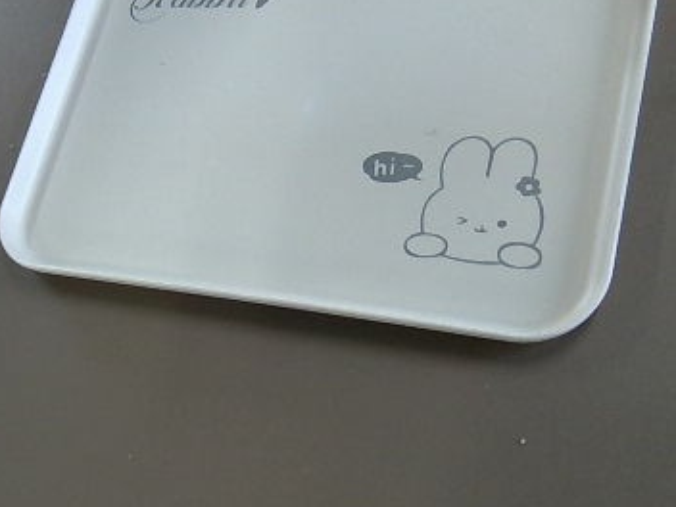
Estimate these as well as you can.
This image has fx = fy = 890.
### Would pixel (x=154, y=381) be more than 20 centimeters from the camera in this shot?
Yes

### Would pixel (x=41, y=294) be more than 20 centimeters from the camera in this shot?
Yes

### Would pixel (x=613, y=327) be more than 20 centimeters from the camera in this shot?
Yes

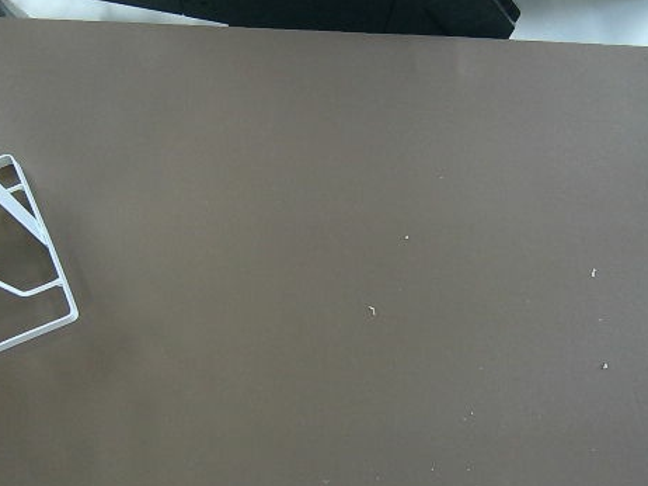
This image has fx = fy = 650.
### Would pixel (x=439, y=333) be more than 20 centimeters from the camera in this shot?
Yes

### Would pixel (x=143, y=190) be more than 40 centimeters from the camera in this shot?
Yes

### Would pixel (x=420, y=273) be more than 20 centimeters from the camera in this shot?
Yes

